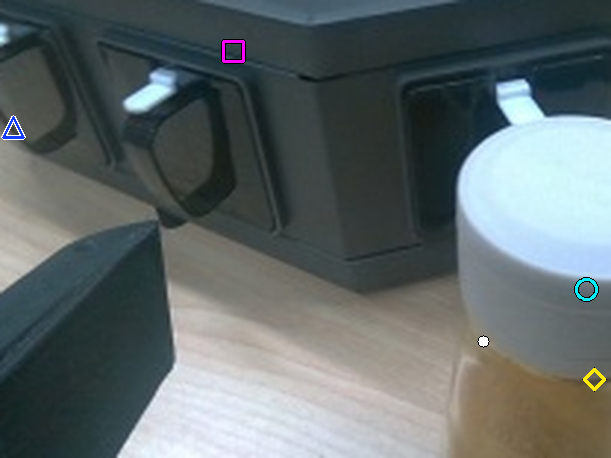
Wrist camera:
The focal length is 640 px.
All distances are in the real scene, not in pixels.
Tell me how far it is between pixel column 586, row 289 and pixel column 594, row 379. Approx. 3.5 cm.
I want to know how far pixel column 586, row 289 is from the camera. Approx. 12.4 cm.
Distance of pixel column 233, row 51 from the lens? Approx. 24.7 cm.
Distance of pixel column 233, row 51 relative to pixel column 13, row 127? Approx. 15.7 cm.
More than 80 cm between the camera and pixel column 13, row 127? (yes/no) No.
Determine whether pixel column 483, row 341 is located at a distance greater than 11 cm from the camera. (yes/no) Yes.
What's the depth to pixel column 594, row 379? Approx. 14.7 cm.
